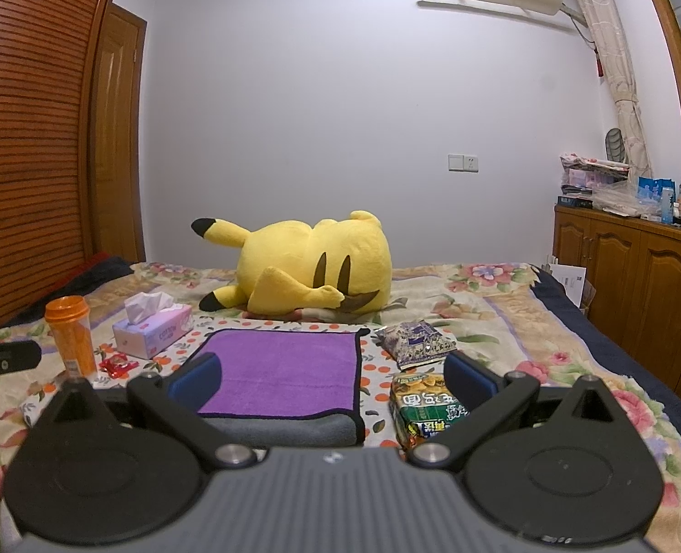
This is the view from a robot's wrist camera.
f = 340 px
the depth at the green snack bag located at 429,410?
0.36 meters
How far is point 268,212 from me, looking through this camera?
1.89 meters
Estimate the distance between the camera and point 441,111.
1.66 meters
what depth is point 407,186 at
1.79 meters
From where this photo was taken, how far away is point 475,105?
1.62 meters
Please determine how far apart point 475,105 and the green snack bag located at 429,410 are.
1.81 meters
How far does point 545,143 lie from the point of view of this shot?
1.62 meters
Point 337,59 is less than 4 meters from camera, true? True or false?
True
